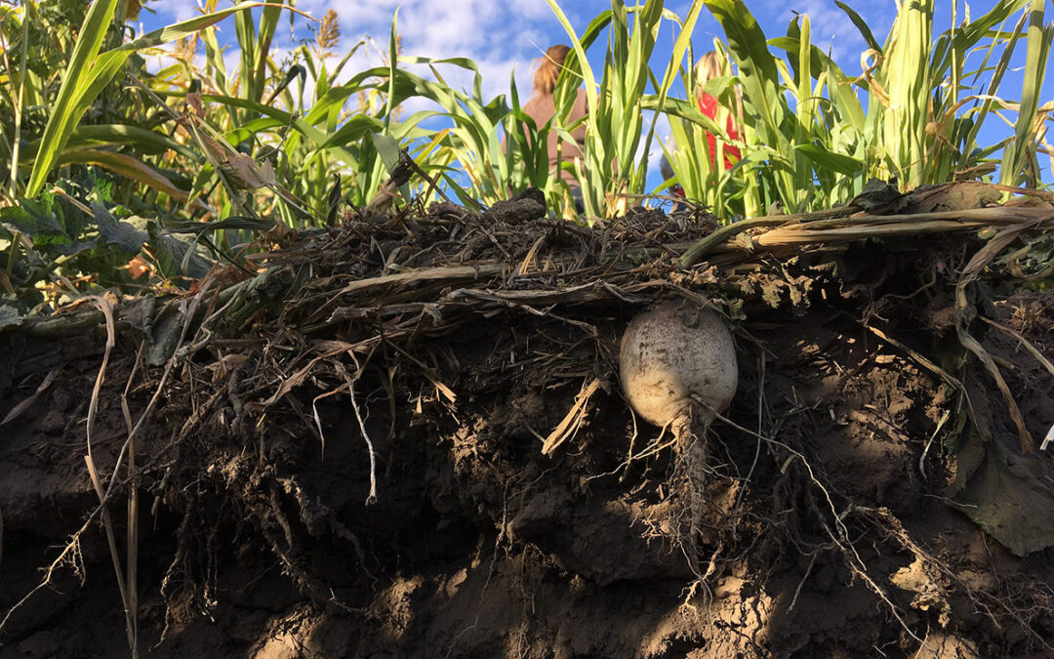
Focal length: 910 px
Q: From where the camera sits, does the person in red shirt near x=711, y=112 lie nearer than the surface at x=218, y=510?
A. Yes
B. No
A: B.
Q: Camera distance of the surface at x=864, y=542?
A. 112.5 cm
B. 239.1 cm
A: B.
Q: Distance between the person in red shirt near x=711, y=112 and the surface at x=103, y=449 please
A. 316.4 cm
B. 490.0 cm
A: A.
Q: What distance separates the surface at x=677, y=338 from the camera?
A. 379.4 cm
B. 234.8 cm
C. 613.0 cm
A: B.
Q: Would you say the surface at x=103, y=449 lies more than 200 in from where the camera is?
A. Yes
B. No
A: B.
